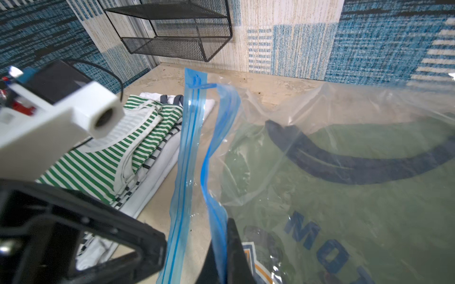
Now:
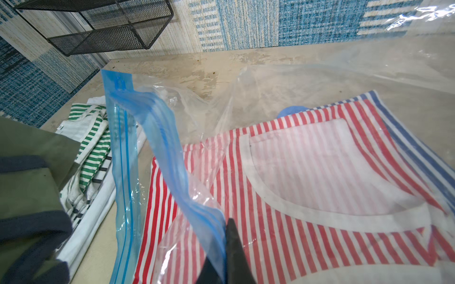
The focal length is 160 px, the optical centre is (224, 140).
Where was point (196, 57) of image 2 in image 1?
[243, 75]
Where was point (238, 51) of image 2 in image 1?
[284, 78]
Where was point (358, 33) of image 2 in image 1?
[408, 83]
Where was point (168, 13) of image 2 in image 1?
[228, 34]
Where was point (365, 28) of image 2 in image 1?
[416, 81]
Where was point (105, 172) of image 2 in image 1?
[154, 160]
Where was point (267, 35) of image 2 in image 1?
[315, 69]
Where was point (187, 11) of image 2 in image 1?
[244, 36]
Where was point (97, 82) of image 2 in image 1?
[149, 80]
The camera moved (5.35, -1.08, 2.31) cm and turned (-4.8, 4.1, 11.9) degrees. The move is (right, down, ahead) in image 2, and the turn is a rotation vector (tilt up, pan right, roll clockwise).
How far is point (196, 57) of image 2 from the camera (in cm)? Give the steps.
Match in image 1: (243, 75)
Lens distortion: small, but non-square pixels can throw off triangulation
Depth by eye ≈ 42.5 cm
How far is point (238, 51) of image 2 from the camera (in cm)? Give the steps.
Match in image 1: (284, 78)
Lens distortion: small, but non-square pixels can throw off triangulation
Depth by eye ≈ 39.0 cm
